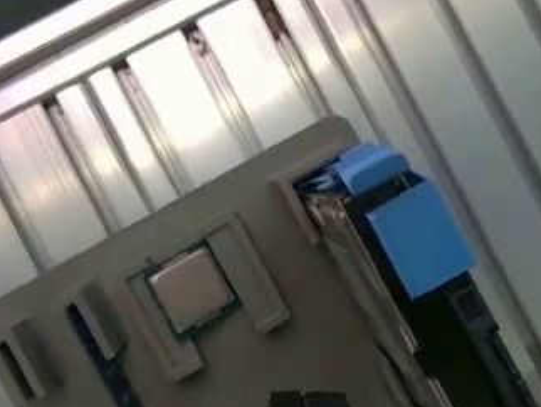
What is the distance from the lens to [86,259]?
12.90 inches

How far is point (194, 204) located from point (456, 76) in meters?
0.148

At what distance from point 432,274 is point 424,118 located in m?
0.175

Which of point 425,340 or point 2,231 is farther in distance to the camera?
point 2,231

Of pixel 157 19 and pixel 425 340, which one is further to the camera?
pixel 157 19

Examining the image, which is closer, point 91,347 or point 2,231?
point 91,347

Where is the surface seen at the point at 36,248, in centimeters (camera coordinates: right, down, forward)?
(-11.9, 2.2, 33.7)

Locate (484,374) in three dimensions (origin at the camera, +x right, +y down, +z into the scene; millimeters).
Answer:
(58, 46, 185)

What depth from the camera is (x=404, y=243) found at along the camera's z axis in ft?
0.588

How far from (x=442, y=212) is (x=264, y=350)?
17.2 cm

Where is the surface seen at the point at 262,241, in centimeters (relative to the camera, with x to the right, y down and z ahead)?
(-0.4, 1.8, 32.7)

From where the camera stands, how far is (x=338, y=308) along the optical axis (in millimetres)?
330

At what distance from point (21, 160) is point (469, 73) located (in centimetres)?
23.3

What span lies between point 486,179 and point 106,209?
0.193 meters

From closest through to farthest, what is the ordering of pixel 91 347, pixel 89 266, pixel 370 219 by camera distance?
pixel 370 219 → pixel 91 347 → pixel 89 266

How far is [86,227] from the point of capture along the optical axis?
33.6 centimetres

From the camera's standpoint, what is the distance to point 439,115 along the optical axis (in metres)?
0.339

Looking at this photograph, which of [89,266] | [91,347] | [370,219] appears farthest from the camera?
[89,266]

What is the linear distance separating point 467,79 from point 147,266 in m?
0.186

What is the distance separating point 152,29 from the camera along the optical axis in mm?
333

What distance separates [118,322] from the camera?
1.066 ft

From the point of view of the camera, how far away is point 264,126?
33.6 cm

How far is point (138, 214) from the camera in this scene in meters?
0.336
